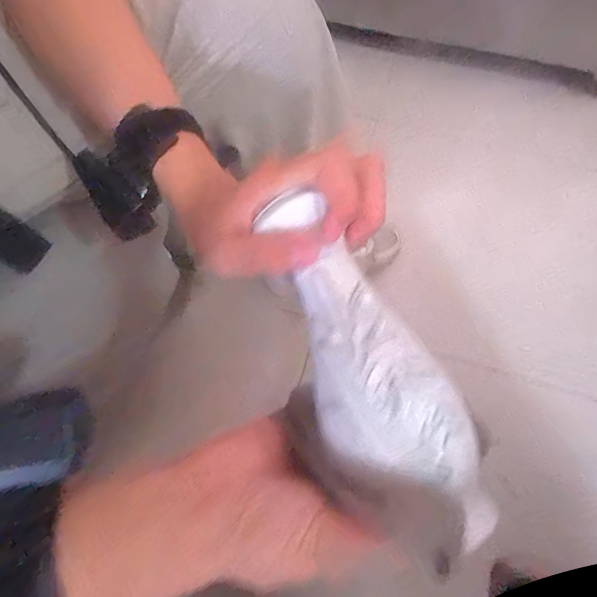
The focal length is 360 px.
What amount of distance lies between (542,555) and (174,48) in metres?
0.993

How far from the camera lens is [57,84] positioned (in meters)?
0.287

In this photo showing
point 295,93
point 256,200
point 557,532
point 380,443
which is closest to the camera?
point 380,443

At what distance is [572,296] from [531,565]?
0.597 metres

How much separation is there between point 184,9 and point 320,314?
291 mm

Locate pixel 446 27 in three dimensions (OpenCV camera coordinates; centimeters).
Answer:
(35.2, -64.3, 86.3)

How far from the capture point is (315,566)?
0.463ft

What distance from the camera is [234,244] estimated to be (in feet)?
0.673

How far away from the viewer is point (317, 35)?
14.51 inches

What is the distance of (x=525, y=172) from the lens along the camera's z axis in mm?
1074

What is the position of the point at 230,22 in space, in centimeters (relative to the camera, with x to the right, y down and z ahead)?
(-6.1, -24.5, 32.2)

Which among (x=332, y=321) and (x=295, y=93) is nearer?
(x=332, y=321)

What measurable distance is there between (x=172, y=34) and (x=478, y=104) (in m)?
1.117

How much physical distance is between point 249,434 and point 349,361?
7.3 cm

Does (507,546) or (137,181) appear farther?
(507,546)

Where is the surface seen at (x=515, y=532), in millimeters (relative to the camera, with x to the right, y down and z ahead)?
(443, 478, 742)

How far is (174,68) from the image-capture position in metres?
0.308

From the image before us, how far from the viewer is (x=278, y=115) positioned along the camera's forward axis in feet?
1.237

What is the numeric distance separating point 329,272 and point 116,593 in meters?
0.164

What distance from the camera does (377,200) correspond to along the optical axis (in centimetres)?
19.6

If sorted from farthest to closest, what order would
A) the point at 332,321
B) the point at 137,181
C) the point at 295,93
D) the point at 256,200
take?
1. the point at 295,93
2. the point at 137,181
3. the point at 256,200
4. the point at 332,321

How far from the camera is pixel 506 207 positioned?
44.58 inches

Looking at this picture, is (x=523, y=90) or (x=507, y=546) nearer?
(x=507, y=546)
